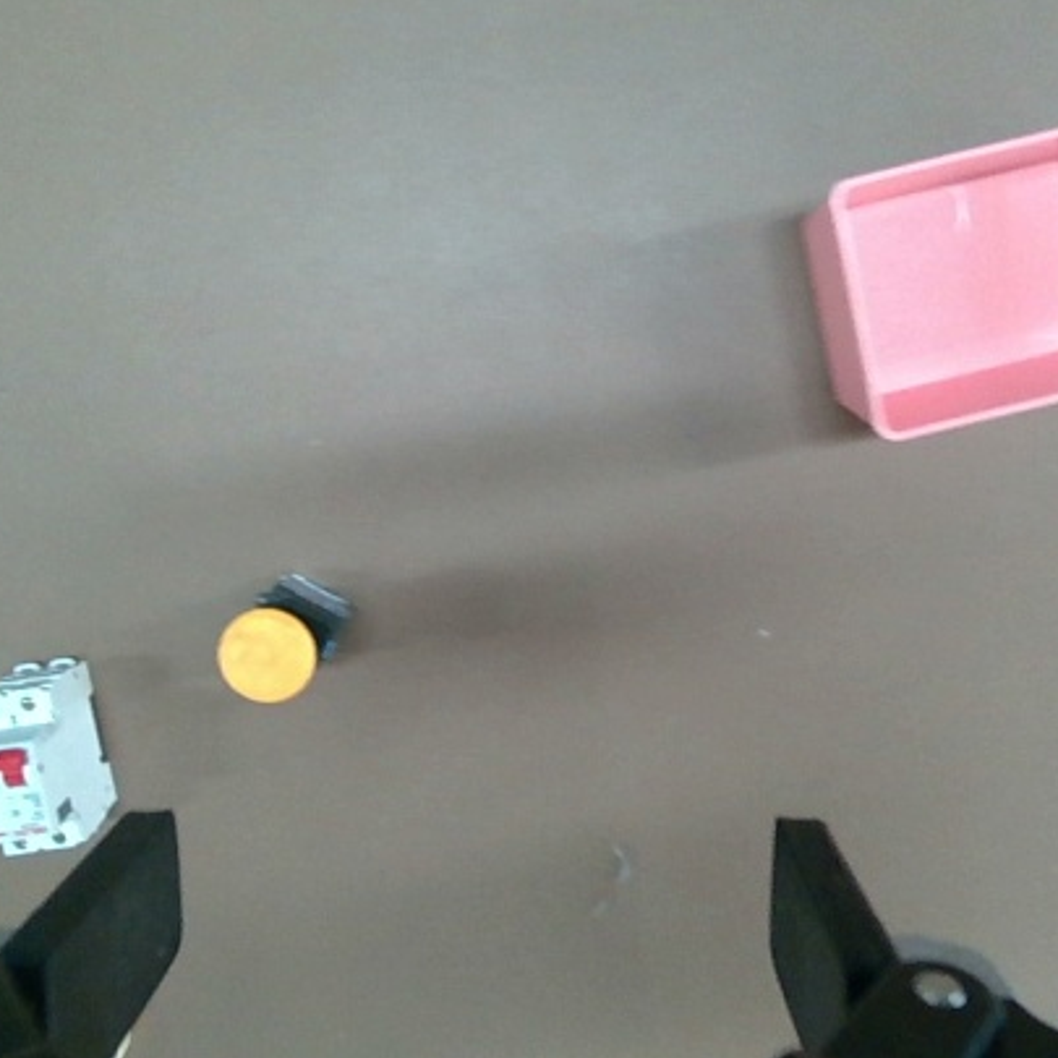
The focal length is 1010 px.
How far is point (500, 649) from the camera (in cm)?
49.8
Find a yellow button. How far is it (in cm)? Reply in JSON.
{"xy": [265, 654], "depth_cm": 41.1}
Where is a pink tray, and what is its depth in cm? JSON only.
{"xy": [1001, 278], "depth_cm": 48.4}
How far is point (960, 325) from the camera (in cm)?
48.6
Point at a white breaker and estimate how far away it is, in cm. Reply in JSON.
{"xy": [32, 779], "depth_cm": 42.7}
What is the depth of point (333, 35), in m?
0.453
